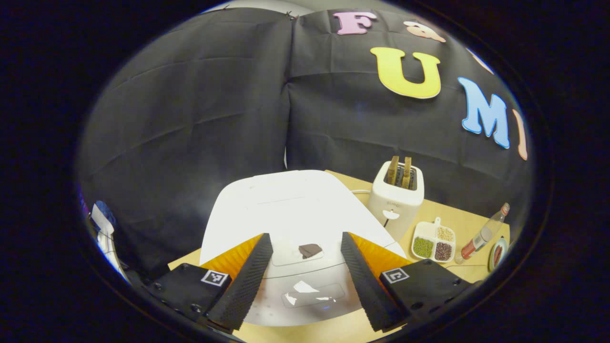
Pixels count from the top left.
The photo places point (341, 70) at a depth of 22.4 inches.
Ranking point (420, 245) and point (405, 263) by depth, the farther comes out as point (420, 245).
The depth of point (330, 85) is 25.0 inches.
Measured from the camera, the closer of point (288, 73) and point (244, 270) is point (244, 270).
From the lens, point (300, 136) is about 33.3 inches away.
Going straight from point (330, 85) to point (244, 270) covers 32.0 inches.
